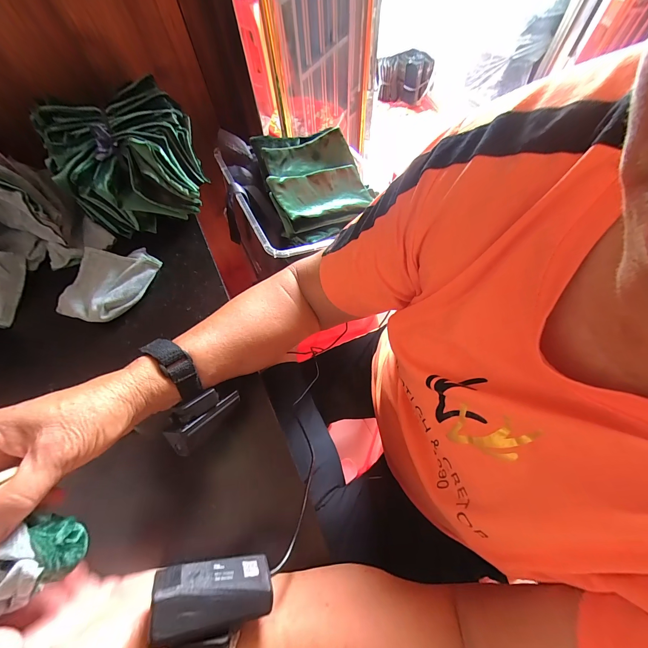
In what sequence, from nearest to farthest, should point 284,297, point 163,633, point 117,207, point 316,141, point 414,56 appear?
point 163,633 < point 284,297 < point 117,207 < point 316,141 < point 414,56

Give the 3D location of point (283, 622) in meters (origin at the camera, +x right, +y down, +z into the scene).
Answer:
(-0.027, 0.201, 0.201)

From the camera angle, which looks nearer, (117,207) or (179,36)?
(117,207)

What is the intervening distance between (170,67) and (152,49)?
32 millimetres

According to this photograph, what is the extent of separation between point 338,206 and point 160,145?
0.257 metres

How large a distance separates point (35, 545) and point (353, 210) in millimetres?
497

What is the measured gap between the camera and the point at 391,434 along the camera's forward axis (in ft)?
1.300

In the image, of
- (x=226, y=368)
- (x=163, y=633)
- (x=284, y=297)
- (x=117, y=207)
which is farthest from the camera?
(x=117, y=207)

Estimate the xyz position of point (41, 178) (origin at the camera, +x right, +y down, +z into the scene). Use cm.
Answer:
(-39.2, -20.2, 41.4)

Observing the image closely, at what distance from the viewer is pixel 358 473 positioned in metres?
0.949

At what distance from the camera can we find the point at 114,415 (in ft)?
0.735

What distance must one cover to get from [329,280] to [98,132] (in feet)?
1.140

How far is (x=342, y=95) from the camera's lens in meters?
0.959

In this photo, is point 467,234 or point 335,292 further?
point 335,292

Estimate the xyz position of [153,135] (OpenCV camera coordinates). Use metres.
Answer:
(-0.220, -0.244, 0.386)

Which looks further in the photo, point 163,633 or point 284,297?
point 284,297

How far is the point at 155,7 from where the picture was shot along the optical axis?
44.3cm

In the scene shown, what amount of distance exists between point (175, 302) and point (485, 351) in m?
0.367

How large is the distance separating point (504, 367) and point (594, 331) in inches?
2.16

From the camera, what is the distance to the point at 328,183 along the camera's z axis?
50.6 centimetres

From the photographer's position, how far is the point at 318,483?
0.427 metres

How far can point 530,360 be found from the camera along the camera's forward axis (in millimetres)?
191

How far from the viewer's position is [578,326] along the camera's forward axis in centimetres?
17.1
